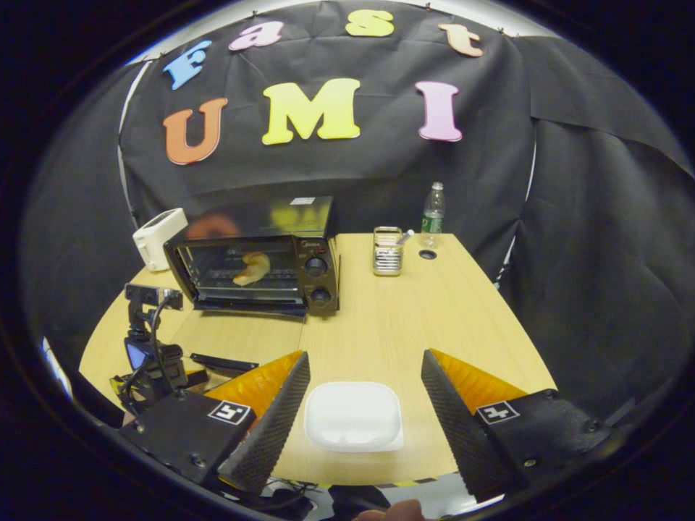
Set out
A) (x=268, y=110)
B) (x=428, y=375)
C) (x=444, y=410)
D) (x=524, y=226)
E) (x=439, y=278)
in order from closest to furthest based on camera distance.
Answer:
(x=444, y=410)
(x=428, y=375)
(x=439, y=278)
(x=268, y=110)
(x=524, y=226)

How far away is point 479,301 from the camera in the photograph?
0.468m

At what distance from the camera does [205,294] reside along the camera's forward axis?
17.81 inches

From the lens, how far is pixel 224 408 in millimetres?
64

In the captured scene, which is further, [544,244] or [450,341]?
[544,244]

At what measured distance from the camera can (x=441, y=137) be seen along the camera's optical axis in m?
0.670

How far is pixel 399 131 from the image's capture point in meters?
0.681

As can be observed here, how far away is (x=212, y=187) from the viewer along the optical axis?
75.1 cm

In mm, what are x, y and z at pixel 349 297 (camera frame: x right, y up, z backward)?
(4, -96, -518)

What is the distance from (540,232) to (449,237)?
16.72 inches

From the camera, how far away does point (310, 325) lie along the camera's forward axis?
0.447 m

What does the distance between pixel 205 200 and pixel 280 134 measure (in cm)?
41.0

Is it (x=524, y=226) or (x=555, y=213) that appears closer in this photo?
(x=555, y=213)

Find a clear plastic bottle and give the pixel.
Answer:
(433, 207)

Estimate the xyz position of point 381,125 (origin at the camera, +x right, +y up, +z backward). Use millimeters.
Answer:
(108, 542, -677)

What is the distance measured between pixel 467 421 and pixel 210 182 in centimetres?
99.2

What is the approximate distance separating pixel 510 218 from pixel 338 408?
101.4 centimetres

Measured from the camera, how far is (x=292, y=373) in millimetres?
112

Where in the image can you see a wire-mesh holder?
(389, 251)
